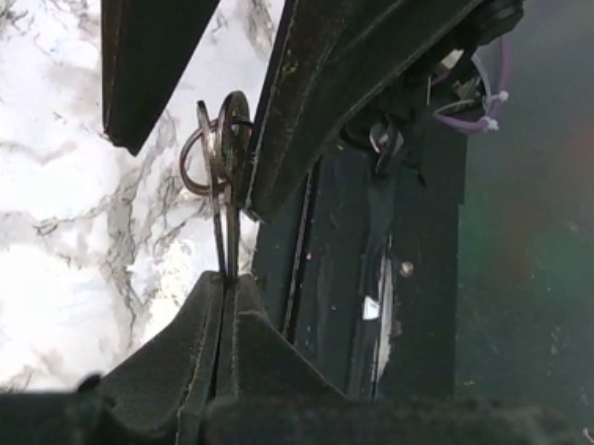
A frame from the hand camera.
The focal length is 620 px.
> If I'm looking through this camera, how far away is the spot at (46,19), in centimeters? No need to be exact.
Roughly 37 cm.
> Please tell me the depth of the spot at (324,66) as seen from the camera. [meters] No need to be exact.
Somewhere near 0.11 m.
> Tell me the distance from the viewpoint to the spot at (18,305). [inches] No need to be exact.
That's 12 in.
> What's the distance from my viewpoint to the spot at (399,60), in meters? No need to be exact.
Roughly 0.14 m.
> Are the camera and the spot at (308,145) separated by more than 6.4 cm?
Yes.
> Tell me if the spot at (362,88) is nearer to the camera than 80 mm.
No.
